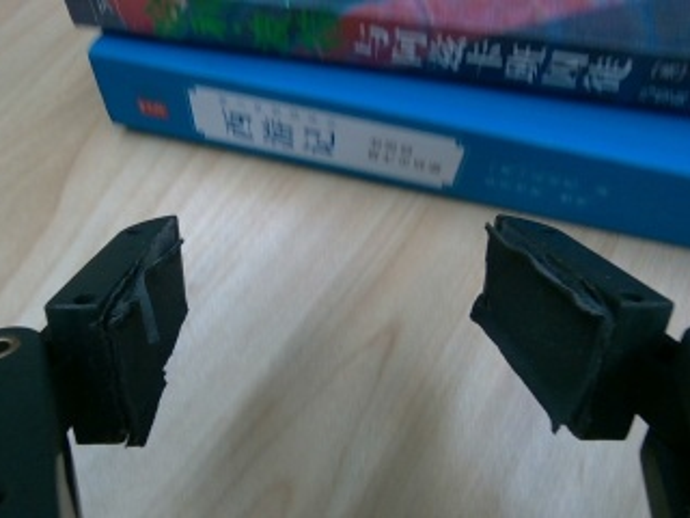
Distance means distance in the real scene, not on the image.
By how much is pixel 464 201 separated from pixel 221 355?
0.09m

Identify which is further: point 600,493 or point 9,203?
point 9,203

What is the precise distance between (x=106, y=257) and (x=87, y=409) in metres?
0.03

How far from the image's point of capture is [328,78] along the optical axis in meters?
0.14

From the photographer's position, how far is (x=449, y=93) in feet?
0.44

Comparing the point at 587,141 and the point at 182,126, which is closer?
the point at 587,141

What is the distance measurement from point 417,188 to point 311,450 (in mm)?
85

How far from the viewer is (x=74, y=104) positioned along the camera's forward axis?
6.82 inches

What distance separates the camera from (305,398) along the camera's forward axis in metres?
0.12

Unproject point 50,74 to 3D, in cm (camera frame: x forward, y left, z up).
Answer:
(18.2, 12.1, 7.6)

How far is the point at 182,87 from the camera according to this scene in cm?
14.1

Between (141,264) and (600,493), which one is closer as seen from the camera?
(141,264)

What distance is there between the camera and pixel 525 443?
12.0 cm

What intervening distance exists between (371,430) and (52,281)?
0.344 feet

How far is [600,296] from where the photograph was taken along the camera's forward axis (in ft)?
0.25

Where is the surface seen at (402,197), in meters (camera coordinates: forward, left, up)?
(0.154, -0.018, 0.020)

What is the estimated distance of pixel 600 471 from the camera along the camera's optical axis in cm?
11.8

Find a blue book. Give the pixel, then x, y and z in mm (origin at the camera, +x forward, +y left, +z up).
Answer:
[408,139], at (136, -18, 34)
